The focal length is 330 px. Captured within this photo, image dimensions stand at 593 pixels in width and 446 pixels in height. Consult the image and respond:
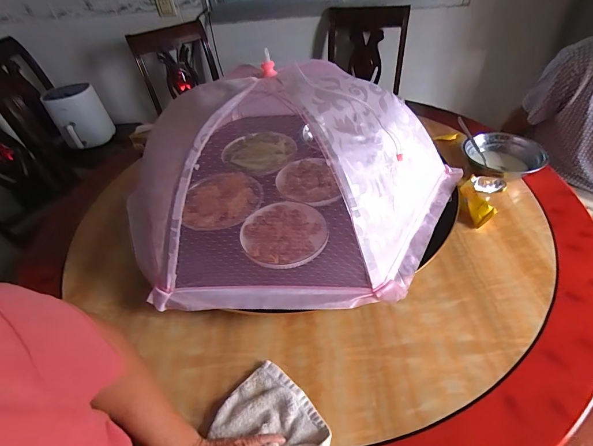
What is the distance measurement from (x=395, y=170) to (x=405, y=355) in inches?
12.72

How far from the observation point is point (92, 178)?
1.685 metres

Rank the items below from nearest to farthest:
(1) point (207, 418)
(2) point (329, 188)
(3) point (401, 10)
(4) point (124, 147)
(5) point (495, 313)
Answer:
(1) point (207, 418)
(5) point (495, 313)
(2) point (329, 188)
(3) point (401, 10)
(4) point (124, 147)

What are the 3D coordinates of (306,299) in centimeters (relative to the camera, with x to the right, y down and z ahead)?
(1.6, 13.0, 55.5)

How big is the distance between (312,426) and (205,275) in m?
0.297

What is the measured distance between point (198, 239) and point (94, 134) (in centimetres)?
154.2

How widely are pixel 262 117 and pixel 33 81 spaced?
55.95 inches

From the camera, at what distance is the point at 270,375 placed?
50.9 centimetres

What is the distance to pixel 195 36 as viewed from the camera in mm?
1593

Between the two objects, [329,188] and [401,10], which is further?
[401,10]

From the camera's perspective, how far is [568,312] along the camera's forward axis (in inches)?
21.69

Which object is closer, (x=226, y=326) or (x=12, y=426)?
(x=12, y=426)

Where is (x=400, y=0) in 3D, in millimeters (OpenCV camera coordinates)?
(471, -1002, 1477)

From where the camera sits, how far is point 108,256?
744mm

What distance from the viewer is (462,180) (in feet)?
2.474

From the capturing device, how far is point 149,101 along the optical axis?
74.79 inches

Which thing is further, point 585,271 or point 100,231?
point 100,231

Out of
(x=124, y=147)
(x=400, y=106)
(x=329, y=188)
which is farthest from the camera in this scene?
(x=124, y=147)

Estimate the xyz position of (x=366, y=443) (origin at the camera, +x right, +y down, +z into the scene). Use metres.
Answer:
(0.093, 0.297, 0.439)

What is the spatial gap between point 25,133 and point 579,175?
221.0cm

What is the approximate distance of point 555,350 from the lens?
0.506m

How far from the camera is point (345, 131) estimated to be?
0.571m

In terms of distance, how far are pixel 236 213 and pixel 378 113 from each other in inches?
14.07
